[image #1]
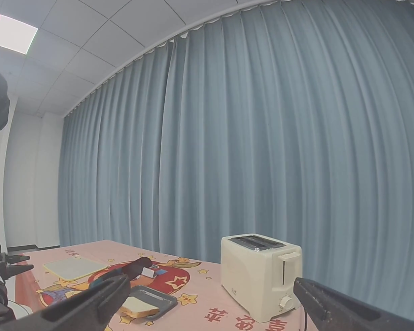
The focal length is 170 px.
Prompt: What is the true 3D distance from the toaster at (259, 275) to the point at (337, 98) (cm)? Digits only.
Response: 119.8

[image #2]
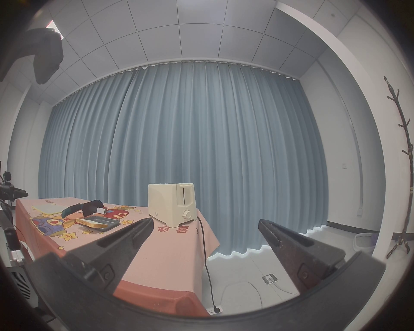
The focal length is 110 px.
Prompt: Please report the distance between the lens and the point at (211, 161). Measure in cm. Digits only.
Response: 124.2

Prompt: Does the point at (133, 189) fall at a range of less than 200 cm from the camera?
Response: Yes

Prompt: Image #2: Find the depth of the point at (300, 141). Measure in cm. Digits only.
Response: 133.2

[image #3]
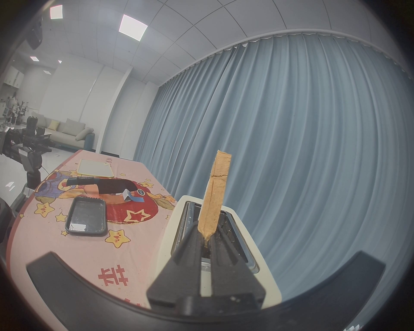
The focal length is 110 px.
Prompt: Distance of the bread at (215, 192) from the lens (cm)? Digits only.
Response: 8.5

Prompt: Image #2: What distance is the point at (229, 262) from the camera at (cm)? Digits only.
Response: 98.3

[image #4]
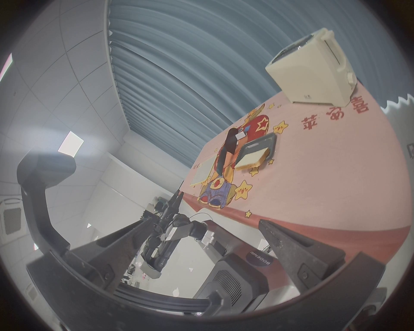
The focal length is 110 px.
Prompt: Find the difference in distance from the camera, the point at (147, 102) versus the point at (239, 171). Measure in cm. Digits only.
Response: 136.7

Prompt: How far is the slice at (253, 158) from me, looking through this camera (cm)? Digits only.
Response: 30.8

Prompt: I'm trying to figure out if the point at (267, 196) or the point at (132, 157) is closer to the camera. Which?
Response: point at (267, 196)

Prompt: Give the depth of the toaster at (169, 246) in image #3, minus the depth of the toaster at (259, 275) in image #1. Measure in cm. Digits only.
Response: -21.1

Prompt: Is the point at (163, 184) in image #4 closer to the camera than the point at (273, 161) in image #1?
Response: No

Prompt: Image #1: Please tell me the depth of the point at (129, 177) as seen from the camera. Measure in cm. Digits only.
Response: 173.9

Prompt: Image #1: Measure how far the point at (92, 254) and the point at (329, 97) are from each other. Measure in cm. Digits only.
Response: 167.2

